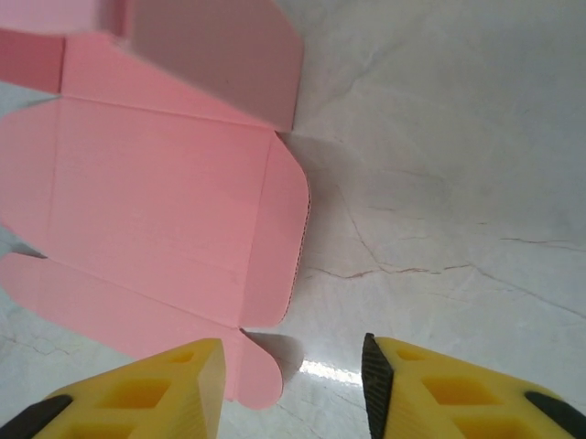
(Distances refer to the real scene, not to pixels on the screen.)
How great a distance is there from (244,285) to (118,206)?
0.09 m

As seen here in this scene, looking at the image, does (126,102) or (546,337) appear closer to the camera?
(546,337)

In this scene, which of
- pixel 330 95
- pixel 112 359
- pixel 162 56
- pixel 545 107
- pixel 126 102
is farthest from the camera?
pixel 112 359

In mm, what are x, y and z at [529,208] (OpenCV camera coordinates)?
(92, -5, 137)

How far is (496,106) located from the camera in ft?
0.45

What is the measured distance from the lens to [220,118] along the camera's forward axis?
179 millimetres

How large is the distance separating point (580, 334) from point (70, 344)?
0.27 meters

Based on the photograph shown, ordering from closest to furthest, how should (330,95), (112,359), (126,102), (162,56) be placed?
(162,56) → (330,95) → (126,102) → (112,359)

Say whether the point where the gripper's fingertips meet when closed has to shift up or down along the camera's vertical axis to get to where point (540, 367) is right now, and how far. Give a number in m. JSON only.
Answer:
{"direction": "down", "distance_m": 0.022}

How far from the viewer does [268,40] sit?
0.13 metres

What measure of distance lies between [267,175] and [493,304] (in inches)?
4.40

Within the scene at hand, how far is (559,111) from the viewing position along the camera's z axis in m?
0.13

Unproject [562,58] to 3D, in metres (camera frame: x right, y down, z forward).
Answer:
(0.099, -0.059, 0.129)

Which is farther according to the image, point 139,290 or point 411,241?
point 139,290

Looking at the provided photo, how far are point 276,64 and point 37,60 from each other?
0.15 metres

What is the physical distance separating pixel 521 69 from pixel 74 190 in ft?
0.78

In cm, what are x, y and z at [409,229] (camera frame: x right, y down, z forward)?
(5.1, 0.4, 15.2)

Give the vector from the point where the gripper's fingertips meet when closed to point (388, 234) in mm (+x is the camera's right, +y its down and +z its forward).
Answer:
(42, -29, 63)

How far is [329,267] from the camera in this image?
0.17m

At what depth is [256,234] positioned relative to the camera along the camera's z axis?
0.581ft

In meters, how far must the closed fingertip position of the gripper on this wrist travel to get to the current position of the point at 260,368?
0.10

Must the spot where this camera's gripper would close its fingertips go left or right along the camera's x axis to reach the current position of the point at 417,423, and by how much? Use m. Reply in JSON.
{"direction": "right", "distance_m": 0.019}

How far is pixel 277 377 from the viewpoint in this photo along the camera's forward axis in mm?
179

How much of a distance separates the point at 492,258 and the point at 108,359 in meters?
0.22

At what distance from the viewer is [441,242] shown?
148 millimetres

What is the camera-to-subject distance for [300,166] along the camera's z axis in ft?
0.55

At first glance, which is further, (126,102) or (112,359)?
(112,359)
